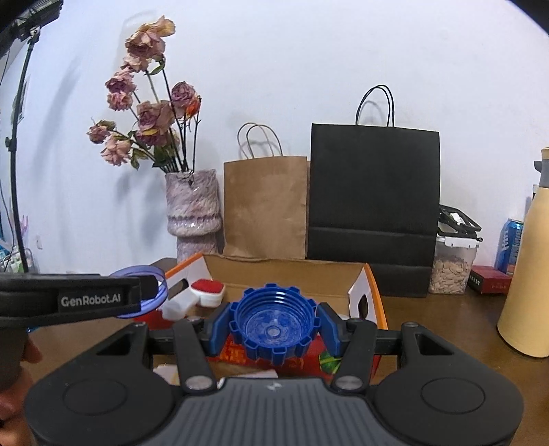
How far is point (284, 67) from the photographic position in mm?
495

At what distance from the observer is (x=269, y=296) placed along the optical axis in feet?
0.474

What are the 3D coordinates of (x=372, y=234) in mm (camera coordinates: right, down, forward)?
(178, -25, 447)

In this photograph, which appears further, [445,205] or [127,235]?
[127,235]

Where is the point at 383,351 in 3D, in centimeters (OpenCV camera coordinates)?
(4.3, 4.1, 8.9)

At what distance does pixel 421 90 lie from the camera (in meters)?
0.426

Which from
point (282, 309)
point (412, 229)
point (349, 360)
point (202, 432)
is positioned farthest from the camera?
point (412, 229)

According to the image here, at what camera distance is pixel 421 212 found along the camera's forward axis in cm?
40.7

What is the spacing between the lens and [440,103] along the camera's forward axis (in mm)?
421

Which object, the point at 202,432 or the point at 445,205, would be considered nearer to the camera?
the point at 202,432

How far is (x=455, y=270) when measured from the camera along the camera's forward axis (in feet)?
1.386

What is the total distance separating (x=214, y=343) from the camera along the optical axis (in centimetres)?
9.6

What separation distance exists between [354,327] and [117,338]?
91 millimetres

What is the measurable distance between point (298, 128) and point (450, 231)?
0.395 metres

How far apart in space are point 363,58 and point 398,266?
1.546 ft

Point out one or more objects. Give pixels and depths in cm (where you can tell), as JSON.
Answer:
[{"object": "box", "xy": [288, 271], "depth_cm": 47.4}, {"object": "clear blue lid", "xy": [162, 296]}, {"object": "tall beige bottle", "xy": [528, 274]}, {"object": "blue can", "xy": [511, 245]}]

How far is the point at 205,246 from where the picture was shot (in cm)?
57.8

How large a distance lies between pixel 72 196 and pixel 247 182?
85.5 centimetres
